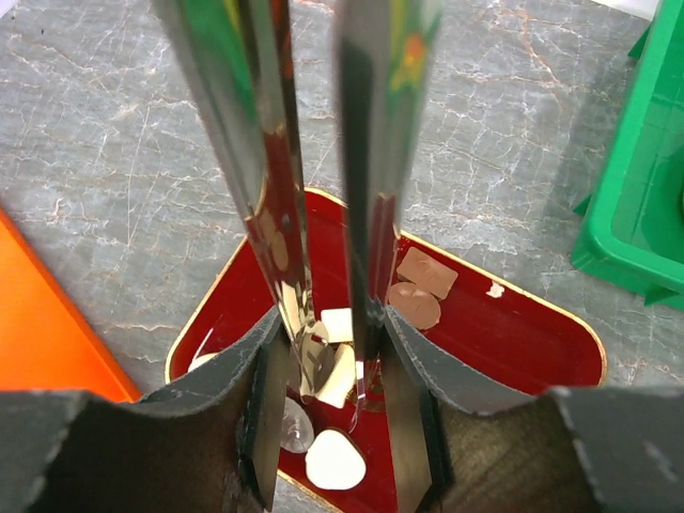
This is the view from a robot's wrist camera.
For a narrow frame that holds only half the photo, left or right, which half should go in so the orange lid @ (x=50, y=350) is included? Left
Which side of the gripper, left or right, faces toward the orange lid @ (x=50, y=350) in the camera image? Left
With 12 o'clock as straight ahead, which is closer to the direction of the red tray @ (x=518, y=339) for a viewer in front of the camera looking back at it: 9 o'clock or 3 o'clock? 9 o'clock
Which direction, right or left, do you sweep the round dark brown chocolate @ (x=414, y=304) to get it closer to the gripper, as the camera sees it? Left
